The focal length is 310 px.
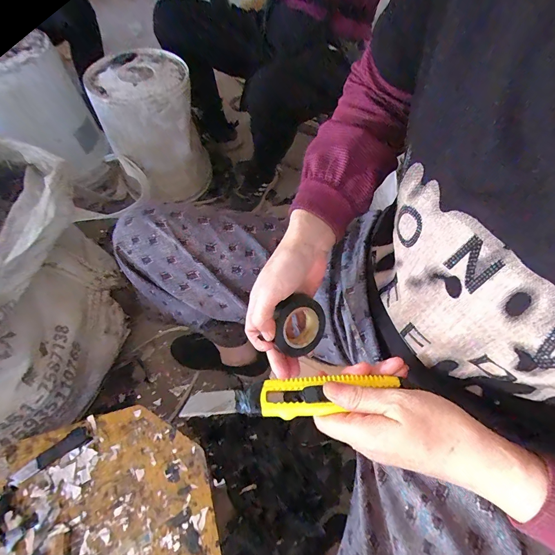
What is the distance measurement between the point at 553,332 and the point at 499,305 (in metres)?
0.028

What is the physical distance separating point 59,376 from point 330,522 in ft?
1.940

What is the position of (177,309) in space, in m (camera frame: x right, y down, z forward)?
(-0.149, 0.047, 0.456)

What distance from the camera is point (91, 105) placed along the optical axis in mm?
734

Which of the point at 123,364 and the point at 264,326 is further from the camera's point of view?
the point at 123,364

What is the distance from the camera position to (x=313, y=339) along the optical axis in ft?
1.092

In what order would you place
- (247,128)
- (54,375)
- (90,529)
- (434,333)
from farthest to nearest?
(247,128) > (54,375) > (90,529) > (434,333)

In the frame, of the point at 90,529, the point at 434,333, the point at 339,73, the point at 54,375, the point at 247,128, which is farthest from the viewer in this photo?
the point at 247,128

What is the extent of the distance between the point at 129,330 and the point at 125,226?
0.451 m

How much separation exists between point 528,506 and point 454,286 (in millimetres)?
129

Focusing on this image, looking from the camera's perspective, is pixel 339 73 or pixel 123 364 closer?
pixel 123 364

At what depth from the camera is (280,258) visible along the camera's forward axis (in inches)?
11.55

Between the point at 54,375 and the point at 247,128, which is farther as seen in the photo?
the point at 247,128

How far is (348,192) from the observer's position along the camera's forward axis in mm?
323

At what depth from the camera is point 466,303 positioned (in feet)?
0.697

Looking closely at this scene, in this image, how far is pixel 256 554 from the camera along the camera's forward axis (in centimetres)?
58.1

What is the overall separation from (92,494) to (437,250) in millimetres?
520

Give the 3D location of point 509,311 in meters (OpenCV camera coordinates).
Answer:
(0.138, 0.020, 0.189)

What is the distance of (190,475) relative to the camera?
43.1 cm

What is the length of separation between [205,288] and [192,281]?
0.069 feet

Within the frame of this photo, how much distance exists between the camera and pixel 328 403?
0.253 meters

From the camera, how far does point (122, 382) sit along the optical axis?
741 mm

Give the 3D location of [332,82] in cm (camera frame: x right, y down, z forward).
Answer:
(16.4, -58.6, 92.6)
